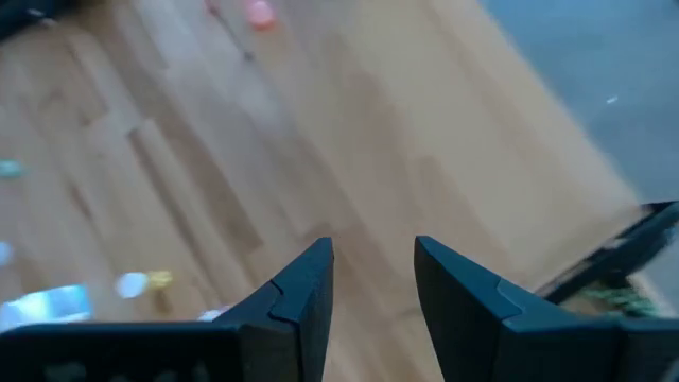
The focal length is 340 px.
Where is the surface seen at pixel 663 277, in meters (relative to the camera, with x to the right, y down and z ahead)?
(0.394, 0.106, 0.422)

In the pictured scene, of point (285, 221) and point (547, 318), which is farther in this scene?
point (285, 221)

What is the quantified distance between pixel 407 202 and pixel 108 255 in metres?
0.399

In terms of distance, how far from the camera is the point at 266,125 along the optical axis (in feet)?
1.491

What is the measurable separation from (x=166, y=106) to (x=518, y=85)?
429 mm

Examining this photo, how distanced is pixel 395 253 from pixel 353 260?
156 millimetres

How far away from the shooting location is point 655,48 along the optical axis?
1.258 m

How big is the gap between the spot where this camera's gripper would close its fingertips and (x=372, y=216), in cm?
17.6

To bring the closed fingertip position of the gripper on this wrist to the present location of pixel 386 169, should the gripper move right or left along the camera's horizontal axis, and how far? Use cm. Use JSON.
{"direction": "right", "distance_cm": 2.3}

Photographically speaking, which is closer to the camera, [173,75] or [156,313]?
[156,313]

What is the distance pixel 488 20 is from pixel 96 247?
526mm

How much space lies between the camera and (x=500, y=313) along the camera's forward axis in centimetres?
6.1

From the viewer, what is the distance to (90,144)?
46.1 centimetres

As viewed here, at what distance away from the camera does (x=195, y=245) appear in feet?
1.439

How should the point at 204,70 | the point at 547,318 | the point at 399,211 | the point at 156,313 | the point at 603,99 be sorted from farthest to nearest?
the point at 603,99 → the point at 204,70 → the point at 156,313 → the point at 399,211 → the point at 547,318

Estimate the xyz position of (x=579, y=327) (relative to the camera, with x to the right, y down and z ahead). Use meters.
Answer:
(0.029, 0.017, 0.042)

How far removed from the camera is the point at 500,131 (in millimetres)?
290

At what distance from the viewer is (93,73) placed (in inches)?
18.66

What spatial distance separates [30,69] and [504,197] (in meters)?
0.634

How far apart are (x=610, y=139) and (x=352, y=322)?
1.292m

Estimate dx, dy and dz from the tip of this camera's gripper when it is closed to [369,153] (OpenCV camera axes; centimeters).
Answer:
(0.9, -5.2, 18.3)

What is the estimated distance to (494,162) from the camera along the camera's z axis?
28.7cm

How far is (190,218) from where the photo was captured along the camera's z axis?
0.443 meters

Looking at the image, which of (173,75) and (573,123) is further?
(173,75)

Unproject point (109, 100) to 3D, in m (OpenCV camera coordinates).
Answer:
(-0.327, -0.127, 0.468)

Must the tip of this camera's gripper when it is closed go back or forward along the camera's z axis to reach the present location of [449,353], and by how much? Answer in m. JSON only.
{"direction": "back", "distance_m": 0.028}

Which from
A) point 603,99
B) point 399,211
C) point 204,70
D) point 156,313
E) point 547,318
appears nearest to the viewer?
point 547,318
